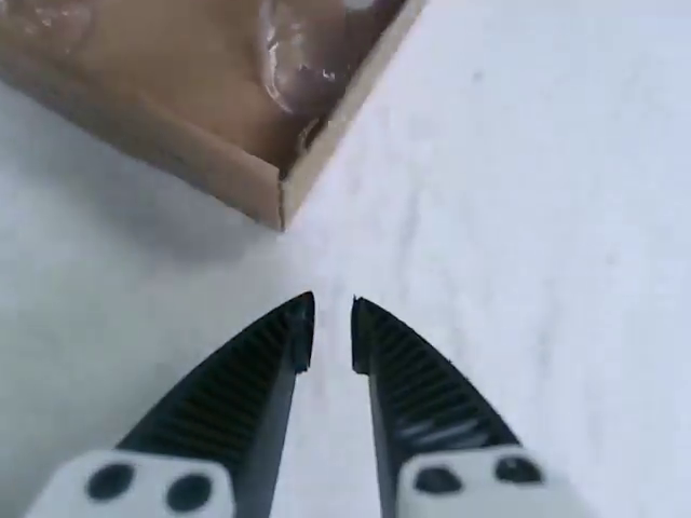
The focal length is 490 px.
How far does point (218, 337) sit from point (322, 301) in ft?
0.143

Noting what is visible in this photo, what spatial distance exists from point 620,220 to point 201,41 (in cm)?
21.1

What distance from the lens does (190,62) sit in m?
0.222

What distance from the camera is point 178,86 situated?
217 mm

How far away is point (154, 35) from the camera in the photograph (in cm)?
22.3

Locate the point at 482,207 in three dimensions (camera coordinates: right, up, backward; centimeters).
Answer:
(5.8, 2.4, -22.4)

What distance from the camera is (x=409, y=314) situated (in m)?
0.205

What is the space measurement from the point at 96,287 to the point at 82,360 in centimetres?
2.8

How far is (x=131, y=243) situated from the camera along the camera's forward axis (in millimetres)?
195

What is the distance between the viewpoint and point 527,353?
0.671ft

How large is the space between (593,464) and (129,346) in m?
0.185

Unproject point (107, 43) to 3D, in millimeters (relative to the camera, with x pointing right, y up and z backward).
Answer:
(-111, 96, -217)

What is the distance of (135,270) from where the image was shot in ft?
0.633

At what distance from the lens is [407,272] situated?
8.33 inches

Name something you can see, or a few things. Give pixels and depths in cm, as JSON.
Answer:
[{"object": "bottle", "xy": [313, 59], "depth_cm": 23.0}]
